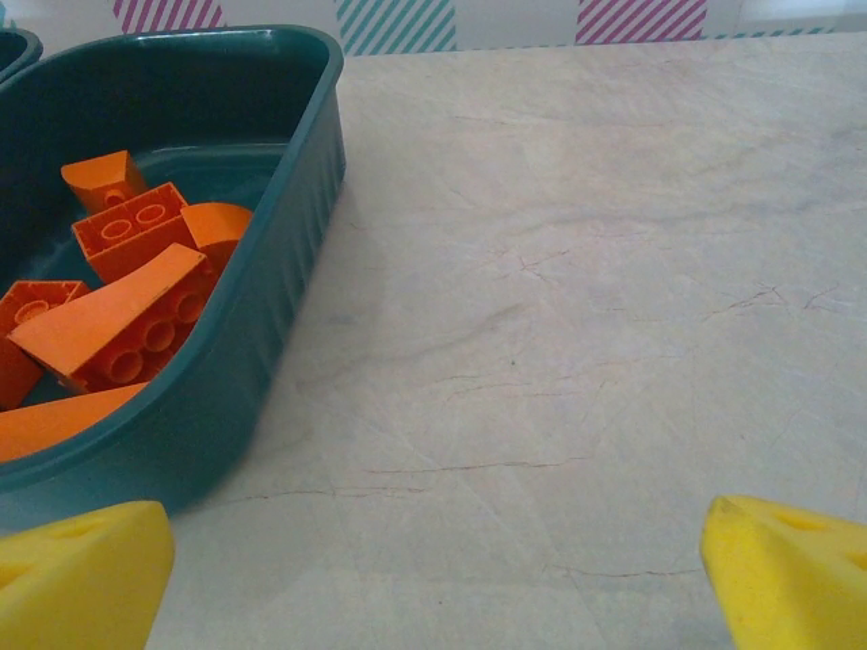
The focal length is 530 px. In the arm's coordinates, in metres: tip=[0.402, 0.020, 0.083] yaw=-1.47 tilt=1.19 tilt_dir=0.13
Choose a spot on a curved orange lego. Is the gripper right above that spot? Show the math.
Curved orange lego: at (103, 182)
Where the gripper would land: (455, 626)
Gap right in the image ≈ -0.156 m
Gap up in the image ≈ 0.180 m
Image right, in the arm's axes = (cos(yaw), sin(yaw)) = (cos(-1.47), sin(-1.47)) = (0.101, -0.995)
Image up, in the arm's axes = (-sin(yaw), cos(yaw)) = (0.995, 0.101)
Move = gap right × image right + gap up × image up = -0.156 × (0.101, -0.995) + 0.180 × (0.995, 0.101) = (0.163, 0.173) m
Goal = tip + move = (0.402, 0.020) + (0.163, 0.173) = (0.565, 0.193) m
Length of the move = √(0.163² + 0.173²) = 0.238 m
Lined up (within 0.02 m)? 0.238 ≥ 0.02, so no
